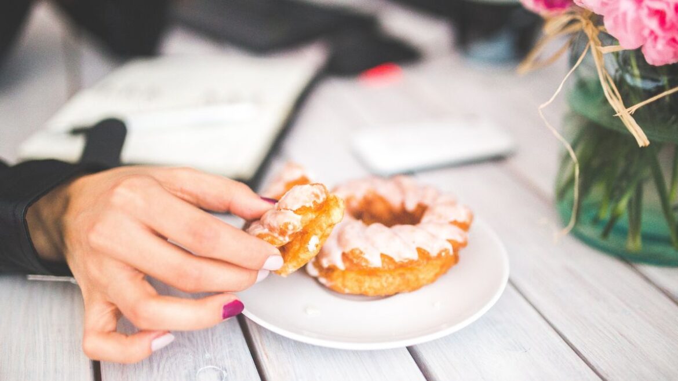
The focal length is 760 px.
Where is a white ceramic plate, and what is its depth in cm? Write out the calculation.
Location: (389, 313)
Opposite edges: (244, 315), (505, 282)
Span in the image = sqrt((505 - 244)^2 + (315 - 282)^2) = 263 px
True span ≈ 15.6 cm
Depth = focal length * true span / span in the image = 760 * 15.6 / 263 = 45.1 cm
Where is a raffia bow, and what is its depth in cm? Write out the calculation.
Location: (607, 84)
Opposite edges: (567, 11), (573, 226)
Span in the image = sqrt((573 - 567)^2 + (226 - 11)^2) = 215 px
True span ≈ 13.5 cm
Depth = focal length * true span / span in the image = 760 * 13.5 / 215 = 47.7 cm
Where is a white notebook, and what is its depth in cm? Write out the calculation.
Location: (187, 111)
Opposite edges: (22, 143), (314, 76)
Span in the image = sqrt((314 - 22)^2 + (143 - 76)^2) = 300 px
True span ≈ 26.3 cm
Depth = focal length * true span / span in the image = 760 * 26.3 / 300 = 66.6 cm
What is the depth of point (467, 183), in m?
0.616
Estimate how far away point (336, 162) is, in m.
0.649
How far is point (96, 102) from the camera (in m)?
0.681
